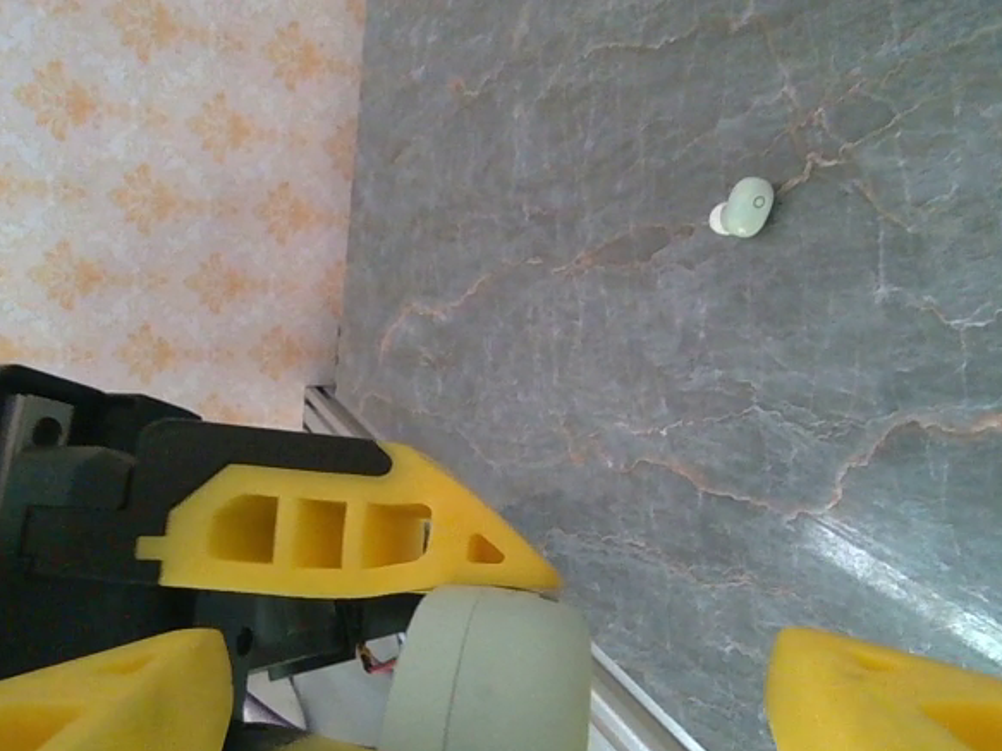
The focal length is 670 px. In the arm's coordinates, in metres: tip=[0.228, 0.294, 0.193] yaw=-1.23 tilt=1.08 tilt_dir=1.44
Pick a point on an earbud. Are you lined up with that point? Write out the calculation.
Earbud: pixel (745, 205)
Going straight down, the gripper lands at: (497, 659)
Gap right in the picture ≈ -0.084 m, ignoring height (the point only appears right of the landing spot because of the viewpoint)
Gap up in the picture ≈ 0.103 m
Picture right, in the arm's axes = (cos(yaw), sin(yaw)) = (cos(-1.23), sin(-1.23)) = (0.334, -0.942)
Picture up, in the arm's axes = (-sin(yaw), cos(yaw)) = (0.942, 0.334)
Move = gap right × picture right + gap up × picture up = -0.084 × (0.334, -0.942) + 0.103 × (0.942, 0.334) = (0.069, 0.114) m
Goal = tip + move = (0.228, 0.294) + (0.069, 0.114) = (0.297, 0.408) m
Distance to move = √(0.069² + 0.114²) = 0.133 m
Lined up (within 0.02 m)? 0.133 ≥ 0.02, so no
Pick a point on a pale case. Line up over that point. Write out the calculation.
Pale case: pixel (480, 731)
Going straight down, the gripper lands at: (497, 659)
Gap right in the picture ≈ 0.008 m, ignoring height (the point only appears left of the landing spot because of the viewpoint)
Gap up in the picture ≈ -0.005 m
Picture right, in the arm's axes = (cos(yaw), sin(yaw)) = (cos(-1.23), sin(-1.23)) = (0.334, -0.942)
Picture up, in the arm's axes = (-sin(yaw), cos(yaw)) = (0.942, 0.334)
Move = gap right × picture right + gap up × picture up = 0.008 × (0.334, -0.942) + (-0.005) × (0.942, 0.334) = (-0.002, -0.009) m
Goal = tip + move = (0.228, 0.294) + (-0.002, -0.009) = (0.226, 0.285) m
Distance to move = √((-0.002)² + (-0.009)²) = 0.009 m
Lined up to begin with (within 0.02 m)? 0.009 < 0.02, so yes
